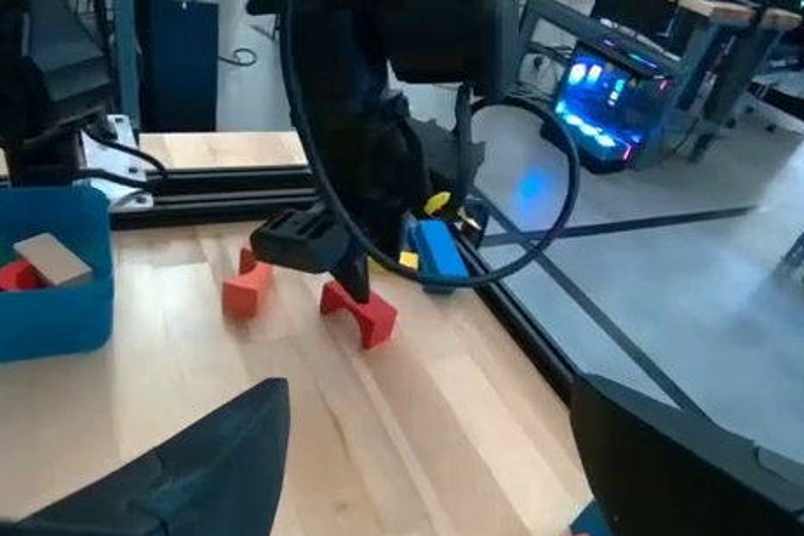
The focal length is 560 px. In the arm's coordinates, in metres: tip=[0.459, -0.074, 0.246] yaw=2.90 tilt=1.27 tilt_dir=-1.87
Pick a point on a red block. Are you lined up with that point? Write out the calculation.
Red block: pixel (364, 317)
Spot straight below the gripper: below the picture
Error right in the picture ≈ 0.022 m
Error up in the picture ≈ 0.284 m
Picture right, in the arm's axes = (cos(yaw), sin(yaw)) = (cos(2.90), sin(2.90)) = (-0.971, 0.239)
Picture up, in the arm's axes = (-sin(yaw), cos(yaw)) = (-0.239, -0.971)
Move = error right * picture right + error up * picture up = 0.022 * (-0.971, 0.239) + 0.284 * (-0.239, -0.971) = (-0.089, -0.271) m
Goal = tip + move = (0.459, -0.074) + (-0.089, -0.271) = (0.370, -0.345) m
Distance to move = sqrt((-0.089)^2 + (-0.271)^2) = 0.285 m
Lined up (within 0.02 m)? 0.285 >= 0.02, so no
